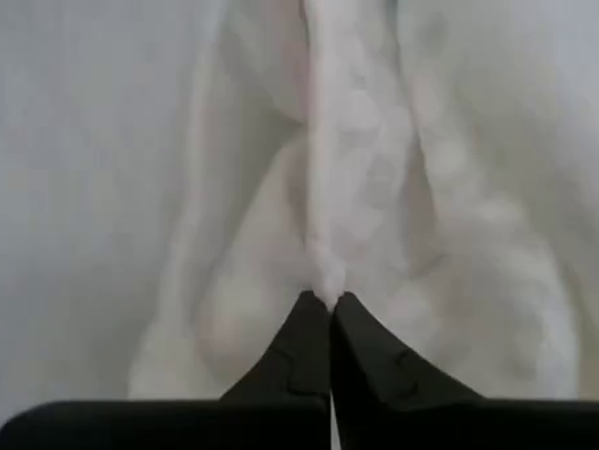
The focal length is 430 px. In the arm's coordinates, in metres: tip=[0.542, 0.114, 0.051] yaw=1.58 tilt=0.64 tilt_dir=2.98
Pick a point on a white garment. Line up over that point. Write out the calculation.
White garment: pixel (444, 167)
Going straight down, the gripper lands at: (305, 321)
Gap right in the picture ≈ 0.053 m
Gap up in the picture ≈ 0.057 m
Picture right, in the arm's axes = (cos(yaw), sin(yaw)) = (cos(1.58), sin(1.58)) = (-0.009, 1.000)
Picture up, in the arm's axes = (-sin(yaw), cos(yaw)) = (-1.000, -0.009)
Move = gap right × picture right + gap up × picture up = 0.053 × (-0.009, 1.000) + 0.057 × (-1.000, -0.009) = (-0.057, 0.052) m
Target = tip + move = (0.542, 0.114) + (-0.057, 0.052) = (0.485, 0.166) m
Length of the move = √((-0.057)² + 0.052²) = 0.077 m
Already lined up (within 0.02 m)? 0.077 ≥ 0.02, so no
